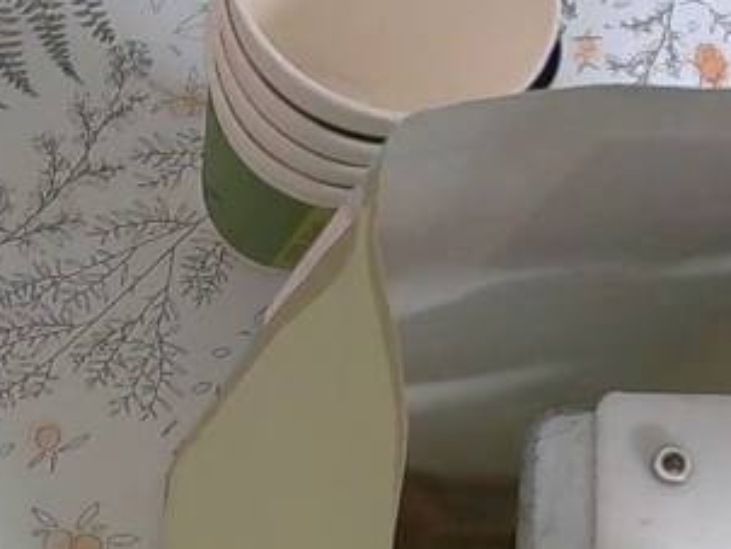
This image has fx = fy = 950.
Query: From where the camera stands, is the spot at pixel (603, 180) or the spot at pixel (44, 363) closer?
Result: spot at pixel (603, 180)
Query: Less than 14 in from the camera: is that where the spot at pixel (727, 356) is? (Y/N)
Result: Y
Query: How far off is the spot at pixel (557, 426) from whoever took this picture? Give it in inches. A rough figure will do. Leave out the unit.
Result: 5
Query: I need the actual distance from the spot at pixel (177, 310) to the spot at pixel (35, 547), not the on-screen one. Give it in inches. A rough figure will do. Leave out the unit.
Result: 4
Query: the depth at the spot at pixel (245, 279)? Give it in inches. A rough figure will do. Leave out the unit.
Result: 15
